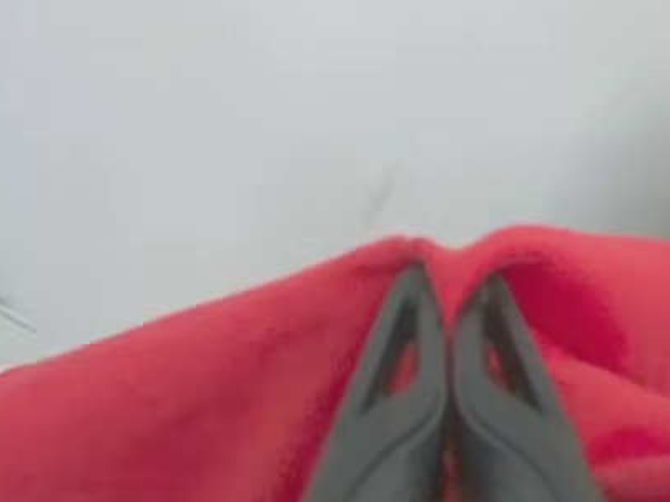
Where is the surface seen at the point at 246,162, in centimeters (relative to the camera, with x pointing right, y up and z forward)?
(-5.9, 6.3, 58.6)

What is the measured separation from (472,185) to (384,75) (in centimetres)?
13.3

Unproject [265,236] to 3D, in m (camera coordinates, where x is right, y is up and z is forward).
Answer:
(-0.050, 0.011, 0.626)

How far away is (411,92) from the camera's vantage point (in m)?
0.595

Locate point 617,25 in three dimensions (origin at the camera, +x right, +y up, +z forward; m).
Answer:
(0.226, 0.181, 0.616)

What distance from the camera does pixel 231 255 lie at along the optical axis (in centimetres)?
62.5

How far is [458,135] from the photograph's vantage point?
2.064ft

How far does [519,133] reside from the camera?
0.646 m

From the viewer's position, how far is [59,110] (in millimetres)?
528

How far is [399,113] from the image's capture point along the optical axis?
1.972ft

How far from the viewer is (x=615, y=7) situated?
0.604 meters

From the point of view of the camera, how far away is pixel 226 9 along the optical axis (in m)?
0.522

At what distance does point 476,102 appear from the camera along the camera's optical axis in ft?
2.021

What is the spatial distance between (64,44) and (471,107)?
288mm
